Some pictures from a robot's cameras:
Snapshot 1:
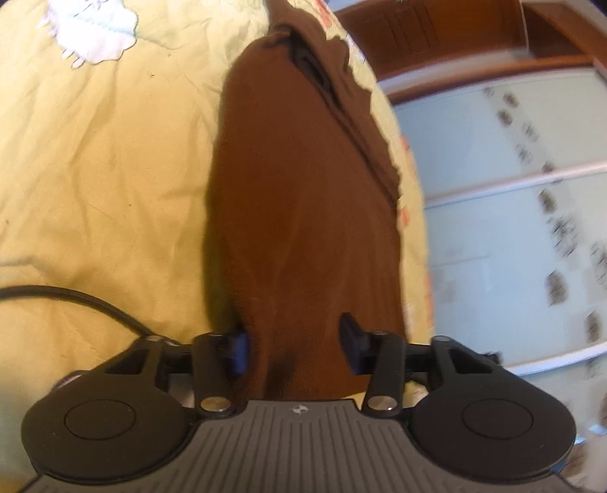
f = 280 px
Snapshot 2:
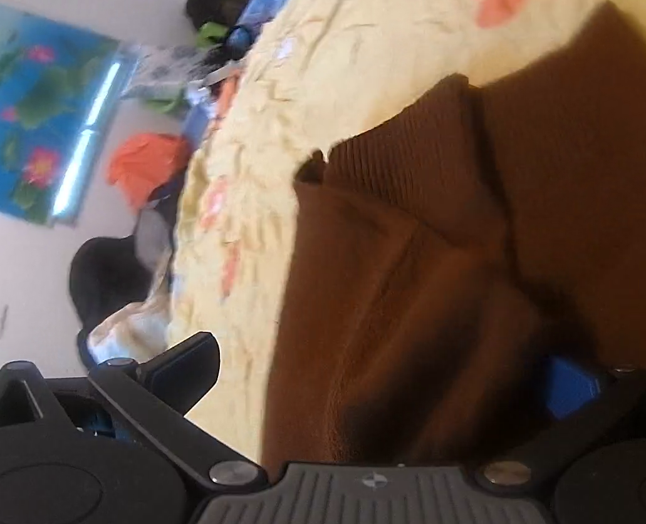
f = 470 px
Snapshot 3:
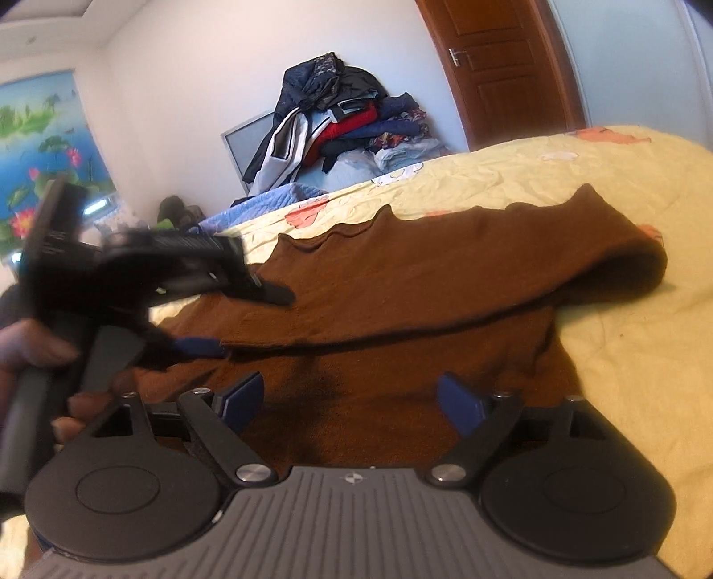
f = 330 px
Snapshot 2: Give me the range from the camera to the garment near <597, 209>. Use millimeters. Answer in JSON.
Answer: {"result_mm": 131}
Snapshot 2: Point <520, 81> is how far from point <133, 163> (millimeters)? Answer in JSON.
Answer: {"result_mm": 1665}
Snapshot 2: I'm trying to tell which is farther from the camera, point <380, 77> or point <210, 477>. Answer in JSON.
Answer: {"result": "point <380, 77>"}
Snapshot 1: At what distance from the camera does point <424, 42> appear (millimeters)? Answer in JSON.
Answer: {"result_mm": 1907}
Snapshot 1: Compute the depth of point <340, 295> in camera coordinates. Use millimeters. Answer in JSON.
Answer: {"result_mm": 234}
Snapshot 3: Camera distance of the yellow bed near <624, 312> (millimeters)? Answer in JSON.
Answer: {"result_mm": 141}
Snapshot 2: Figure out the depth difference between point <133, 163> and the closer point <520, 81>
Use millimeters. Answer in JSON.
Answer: {"result_mm": 1437}
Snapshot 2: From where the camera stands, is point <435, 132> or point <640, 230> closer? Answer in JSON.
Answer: {"result": "point <640, 230>"}
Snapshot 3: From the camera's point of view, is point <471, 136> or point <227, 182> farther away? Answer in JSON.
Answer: {"result": "point <227, 182>"}
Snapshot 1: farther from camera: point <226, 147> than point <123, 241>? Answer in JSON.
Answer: {"result": true}
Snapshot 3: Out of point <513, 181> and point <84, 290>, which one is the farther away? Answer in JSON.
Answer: {"result": "point <513, 181>"}
